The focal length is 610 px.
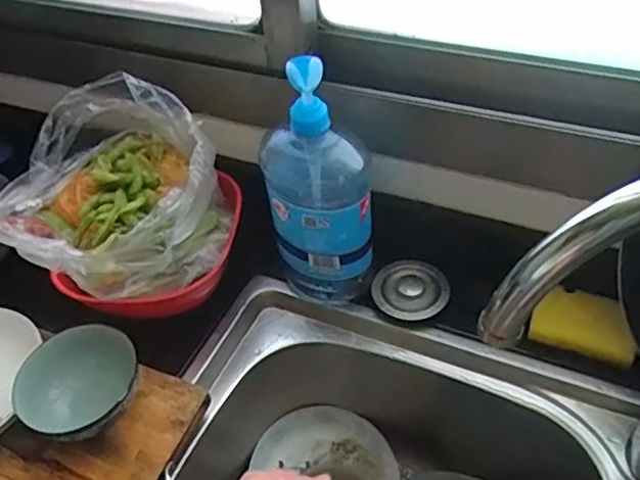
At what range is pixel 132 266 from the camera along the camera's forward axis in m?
0.581

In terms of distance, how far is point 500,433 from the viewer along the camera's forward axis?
0.748m

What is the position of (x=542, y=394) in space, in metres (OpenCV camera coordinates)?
(0.224, 0.156, 0.614)

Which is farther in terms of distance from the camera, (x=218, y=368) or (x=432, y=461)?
(x=432, y=461)

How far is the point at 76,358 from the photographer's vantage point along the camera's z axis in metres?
0.596

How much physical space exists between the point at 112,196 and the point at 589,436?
539mm

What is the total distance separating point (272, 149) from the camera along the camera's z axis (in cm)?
60.5

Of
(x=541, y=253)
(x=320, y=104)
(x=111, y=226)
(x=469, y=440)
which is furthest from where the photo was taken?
(x=469, y=440)

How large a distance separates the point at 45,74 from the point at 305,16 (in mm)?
445

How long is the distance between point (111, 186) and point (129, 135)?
3.11 inches

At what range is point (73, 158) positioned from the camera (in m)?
0.681

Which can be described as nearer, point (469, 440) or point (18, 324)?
point (18, 324)

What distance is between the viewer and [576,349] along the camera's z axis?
1.995 feet

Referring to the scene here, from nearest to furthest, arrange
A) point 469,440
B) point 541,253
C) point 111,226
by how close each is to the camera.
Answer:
point 541,253
point 111,226
point 469,440

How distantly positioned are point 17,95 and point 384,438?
69.1 centimetres

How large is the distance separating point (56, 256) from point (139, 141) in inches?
7.55

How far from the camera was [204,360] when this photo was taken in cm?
65.5

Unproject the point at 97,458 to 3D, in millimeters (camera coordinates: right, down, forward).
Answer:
(-205, 202, 562)

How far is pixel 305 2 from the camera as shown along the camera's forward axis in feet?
1.900

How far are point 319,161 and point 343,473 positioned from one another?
0.949ft

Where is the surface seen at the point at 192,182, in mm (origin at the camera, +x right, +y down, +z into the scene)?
(-124, -56, 593)

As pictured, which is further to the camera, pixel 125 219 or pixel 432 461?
pixel 432 461

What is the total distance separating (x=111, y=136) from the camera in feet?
2.287
